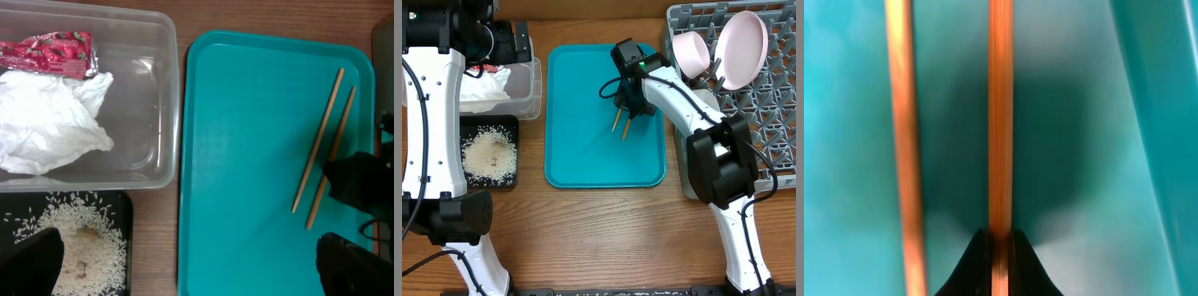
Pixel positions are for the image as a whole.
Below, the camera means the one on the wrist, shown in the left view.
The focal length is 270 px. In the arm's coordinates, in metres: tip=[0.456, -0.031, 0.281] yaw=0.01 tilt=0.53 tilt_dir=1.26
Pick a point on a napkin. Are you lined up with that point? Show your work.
Napkin: at (35, 123)
Spot straight below the gripper: (155, 187)
Gap right in the picture ≈ -0.145 m
Gap up in the picture ≈ 0.072 m
Picture right, in the arm's axes = (cos(yaw), sin(yaw)) = (cos(0.01), sin(0.01)) = (1.000, 0.010)
Picture up, in the arm's axes = (-sin(yaw), cos(yaw)) = (-0.010, 1.000)
Move = gap right * picture right + gap up * picture up = -0.145 * (1.000, 0.010) + 0.072 * (-0.010, 1.000) = (-0.146, 0.071) m
Goal = tip + move = (0.456, -0.031) + (-0.146, 0.071) = (0.310, 0.040) m
Distance to move = sqrt((-0.146)^2 + 0.071^2) = 0.162 m
Lined up (within 0.02 m)? 0.162 >= 0.02, so no
